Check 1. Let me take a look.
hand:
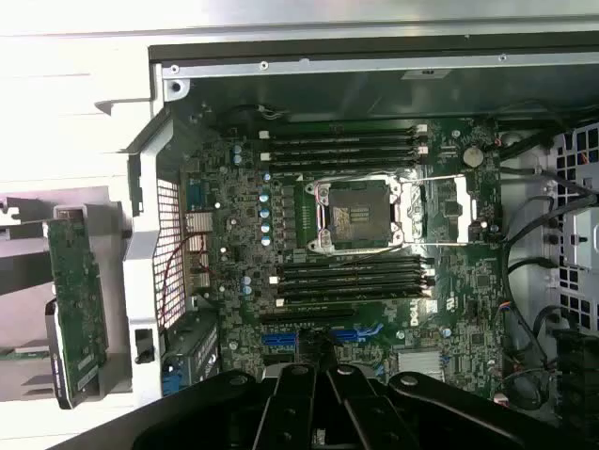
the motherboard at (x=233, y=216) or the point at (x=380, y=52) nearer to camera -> The point at (x=380, y=52)
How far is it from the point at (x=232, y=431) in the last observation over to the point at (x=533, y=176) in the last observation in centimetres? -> 40.0 centimeters
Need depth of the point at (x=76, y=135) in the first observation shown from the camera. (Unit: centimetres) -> 37.0 centimeters
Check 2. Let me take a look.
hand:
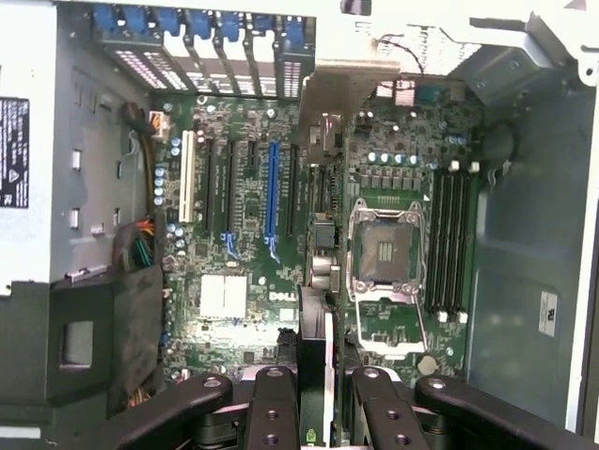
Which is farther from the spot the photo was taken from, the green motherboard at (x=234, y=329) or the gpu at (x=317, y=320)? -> The green motherboard
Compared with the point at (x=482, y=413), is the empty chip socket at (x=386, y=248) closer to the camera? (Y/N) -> N
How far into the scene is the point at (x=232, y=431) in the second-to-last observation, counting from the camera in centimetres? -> 9.6 centimeters
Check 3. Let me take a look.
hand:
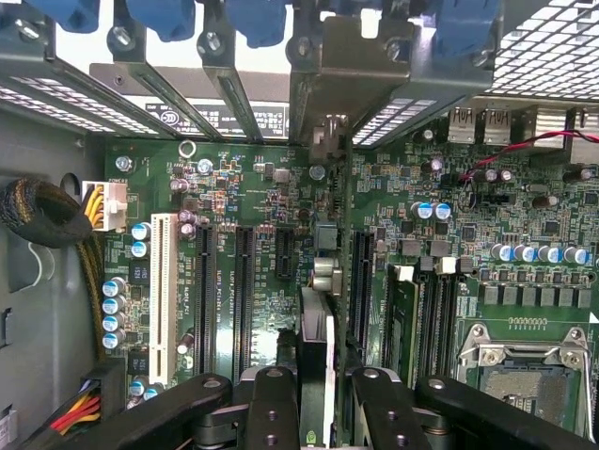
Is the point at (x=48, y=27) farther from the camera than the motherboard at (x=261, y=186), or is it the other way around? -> The motherboard at (x=261, y=186)
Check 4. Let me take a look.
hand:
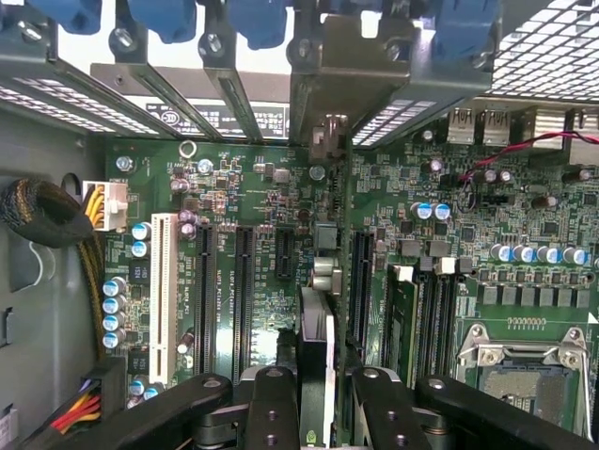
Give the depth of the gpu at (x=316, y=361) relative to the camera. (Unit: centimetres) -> 11.7 centimeters
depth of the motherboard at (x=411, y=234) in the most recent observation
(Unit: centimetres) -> 19.9 centimeters
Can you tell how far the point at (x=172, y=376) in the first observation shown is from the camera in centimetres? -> 23.9 centimeters
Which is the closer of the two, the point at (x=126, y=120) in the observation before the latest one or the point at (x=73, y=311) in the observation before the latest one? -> The point at (x=126, y=120) in the observation before the latest one
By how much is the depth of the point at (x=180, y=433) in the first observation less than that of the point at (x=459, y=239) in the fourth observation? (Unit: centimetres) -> 11.7 centimeters
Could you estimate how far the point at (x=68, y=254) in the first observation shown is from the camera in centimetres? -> 30.5 centimeters
